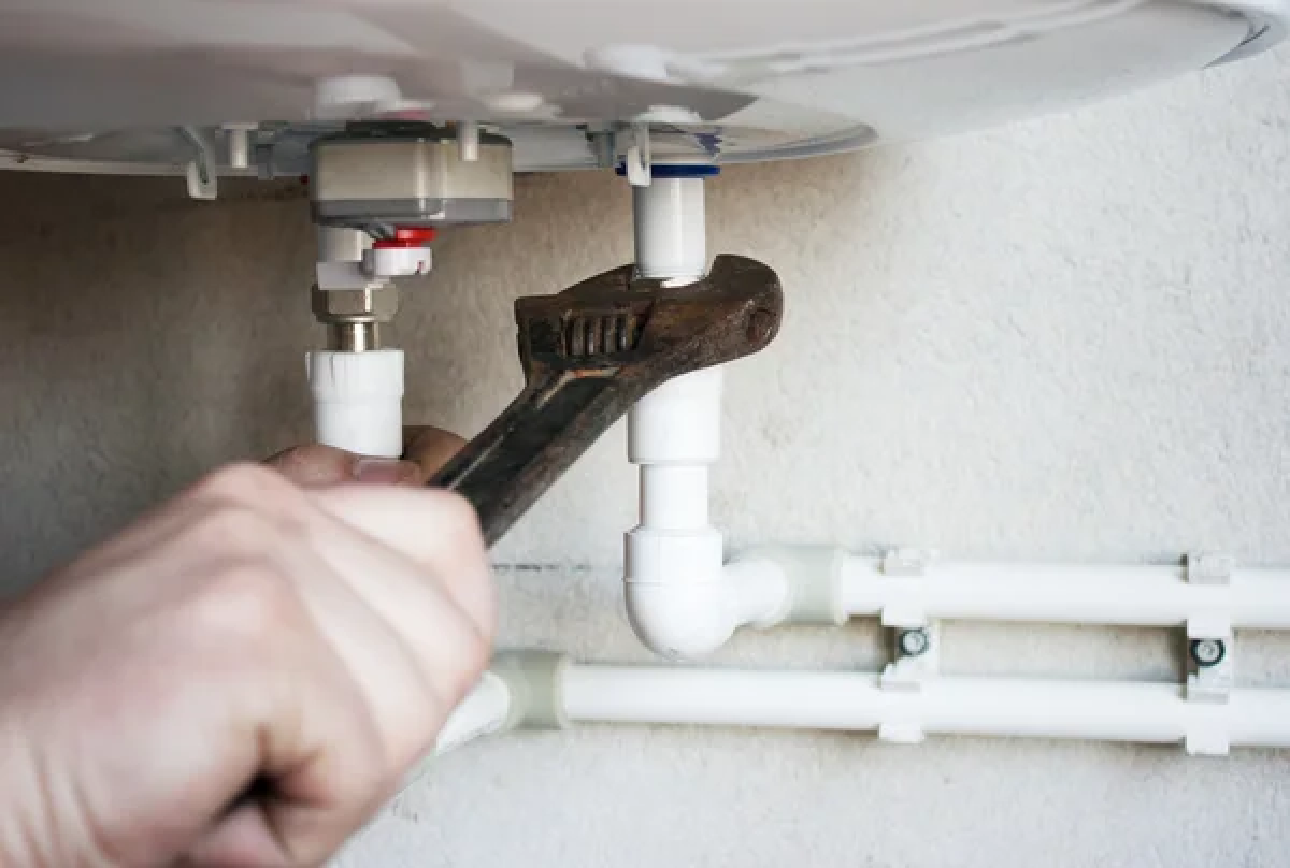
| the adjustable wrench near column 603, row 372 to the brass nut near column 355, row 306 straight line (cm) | 12.5 |
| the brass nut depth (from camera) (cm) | 89.6 |
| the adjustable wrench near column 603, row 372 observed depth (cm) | 81.4 |
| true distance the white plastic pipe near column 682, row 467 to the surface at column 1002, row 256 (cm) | 18.8 |
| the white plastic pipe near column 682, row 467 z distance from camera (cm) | 89.9 |
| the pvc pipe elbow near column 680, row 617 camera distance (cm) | 90.0 |
